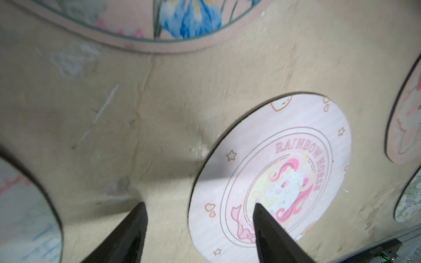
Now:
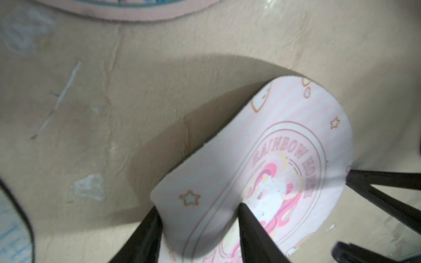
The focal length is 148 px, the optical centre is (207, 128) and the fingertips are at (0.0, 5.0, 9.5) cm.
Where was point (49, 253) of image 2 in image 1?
[75, 250]
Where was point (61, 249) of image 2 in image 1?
[86, 247]
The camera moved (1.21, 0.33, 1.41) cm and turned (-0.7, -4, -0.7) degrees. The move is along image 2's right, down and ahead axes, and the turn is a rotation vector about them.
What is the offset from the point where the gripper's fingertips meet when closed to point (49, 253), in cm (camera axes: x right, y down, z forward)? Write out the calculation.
Match in image 1: (75, 250)
Lens distortion: small
With the camera's turn undone = (75, 250) rotated by (0.7, 4, 0.7) degrees = (92, 239)
Disparity in x = 92 - 49 = 43 px
Pixels from centre = 92 - 207 = -115 px
Depth = (focal length * move right - pixels from centre * move ahead) / disparity = (148 * 1.21 - (-115) * 1.41) / 43 = (179.08 - (-162.15)) / 43 = 341.23 / 43 = 7.9 cm
Right of the camera ~ -8.5 cm
Down from the camera ~ 6.3 cm
Offset = (right, down, depth) - fingertips = (-8.5, 6.3, 7.9) - (0.0, 5.0, 9.5) = (-8.5, 1.3, -1.6) cm
Between the fingers? no
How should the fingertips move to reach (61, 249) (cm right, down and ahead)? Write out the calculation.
Match in image 1: (86, 247)
Lens distortion: small
With the camera's turn undone = (86, 247) rotated by (0.7, 4, 0.7) degrees = (102, 237)
Disparity in x = 102 - 61 = 41 px
Pixels from centre = 102 - 207 = -105 px
Depth = (focal length * move right - pixels from centre * move ahead) / disparity = (148 * 1.21 - (-105) * 1.41) / 41 = (179.08 - (-148.05)) / 41 = 327.13 / 41 = 8.0 cm
Right of the camera ~ -7.9 cm
Down from the camera ~ 6.2 cm
Offset = (right, down, depth) - fingertips = (-7.9, 6.2, 8.0) - (0.0, 5.0, 9.5) = (-7.9, 1.2, -1.5) cm
Between the fingers? no
